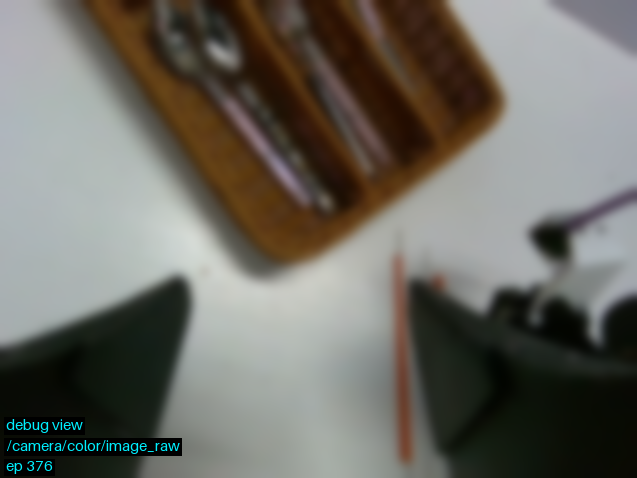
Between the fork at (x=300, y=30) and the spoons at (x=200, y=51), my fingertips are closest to the spoons.
